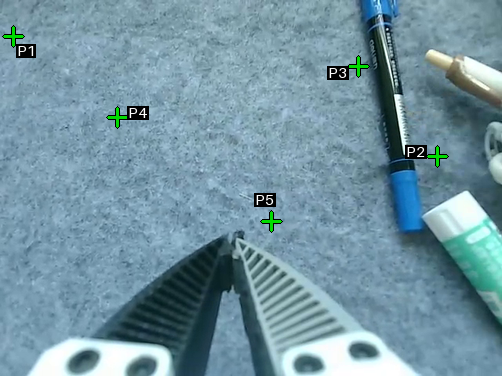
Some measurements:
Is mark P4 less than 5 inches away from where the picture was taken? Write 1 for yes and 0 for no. 0
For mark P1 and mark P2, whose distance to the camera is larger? Mark P1.
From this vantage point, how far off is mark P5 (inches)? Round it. Around 7 inches.
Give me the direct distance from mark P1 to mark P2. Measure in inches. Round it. 10 inches
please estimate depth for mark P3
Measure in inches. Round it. Close to 7 inches.
